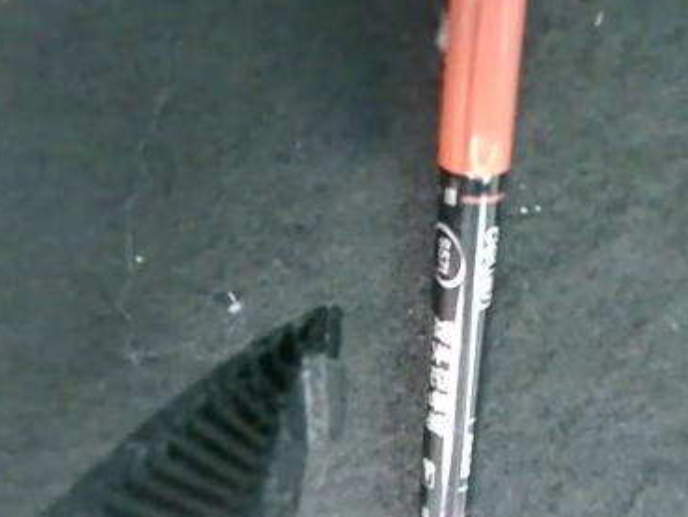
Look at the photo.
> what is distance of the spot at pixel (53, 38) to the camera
About 14.0 centimeters
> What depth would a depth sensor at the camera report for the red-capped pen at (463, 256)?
About 14.6 centimeters
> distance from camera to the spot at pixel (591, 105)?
About 14.3 centimeters
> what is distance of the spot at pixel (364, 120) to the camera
About 14.5 centimeters
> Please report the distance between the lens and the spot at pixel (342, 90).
About 14.3 centimeters
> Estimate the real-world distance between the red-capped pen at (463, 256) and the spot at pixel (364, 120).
About 2.9 centimeters
